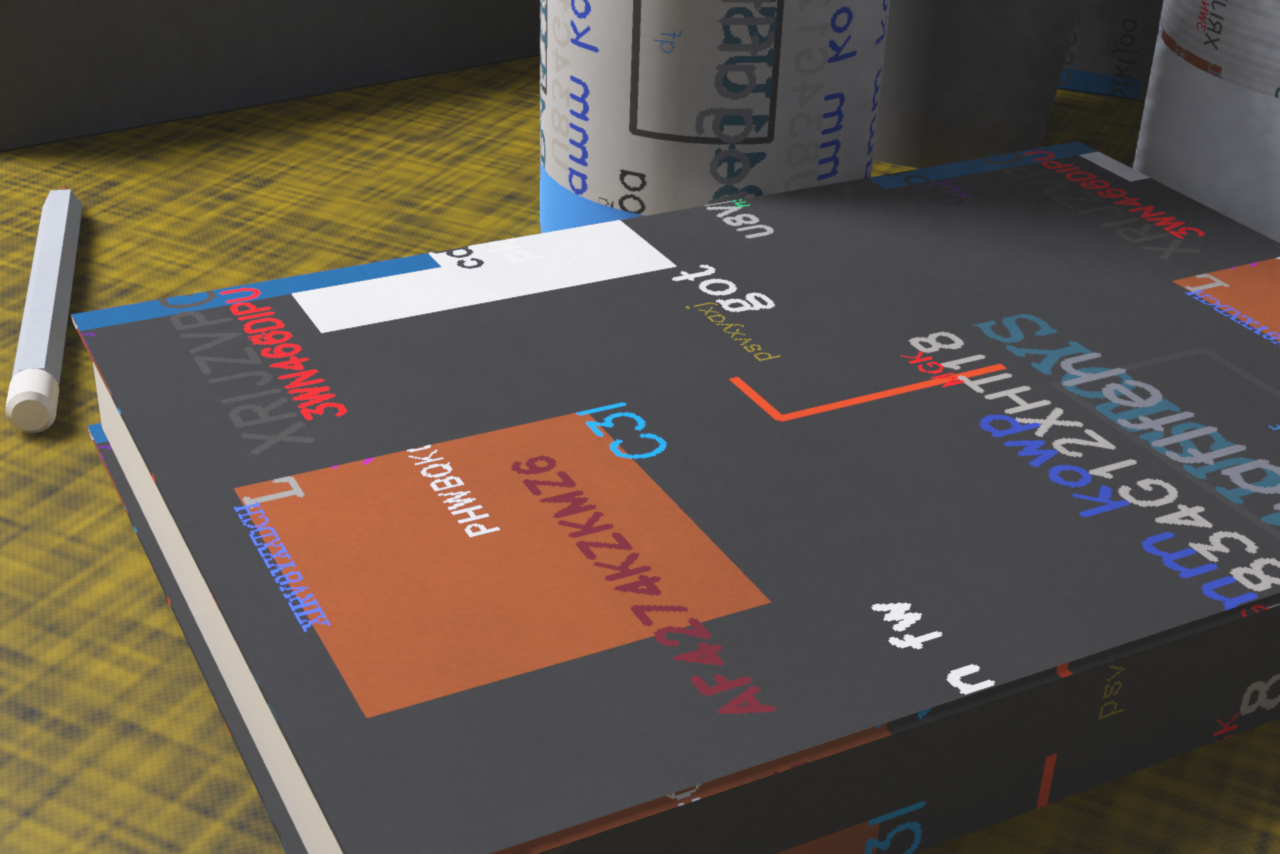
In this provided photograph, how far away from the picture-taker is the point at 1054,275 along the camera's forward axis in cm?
29.2

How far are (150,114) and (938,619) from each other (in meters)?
0.260

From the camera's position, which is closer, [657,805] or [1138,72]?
[657,805]

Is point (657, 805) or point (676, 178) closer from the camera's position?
point (657, 805)

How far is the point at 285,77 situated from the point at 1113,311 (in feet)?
0.717

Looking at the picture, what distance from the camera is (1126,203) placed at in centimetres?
32.1

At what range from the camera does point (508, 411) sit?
24.5 cm

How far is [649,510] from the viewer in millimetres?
224

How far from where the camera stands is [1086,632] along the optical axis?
204 millimetres

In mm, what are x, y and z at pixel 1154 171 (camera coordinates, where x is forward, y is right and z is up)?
(351, 105, 52)

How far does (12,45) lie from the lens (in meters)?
0.371

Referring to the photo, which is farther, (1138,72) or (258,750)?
(1138,72)

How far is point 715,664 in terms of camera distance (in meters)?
0.196

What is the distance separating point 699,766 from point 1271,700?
8.5 cm

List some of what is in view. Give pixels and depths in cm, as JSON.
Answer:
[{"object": "pencil", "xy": [45, 316], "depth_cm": 29.6}]

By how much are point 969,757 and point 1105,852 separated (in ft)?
0.070

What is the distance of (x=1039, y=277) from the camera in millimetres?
291

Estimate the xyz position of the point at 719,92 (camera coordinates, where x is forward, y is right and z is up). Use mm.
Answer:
(309, 14, 60)
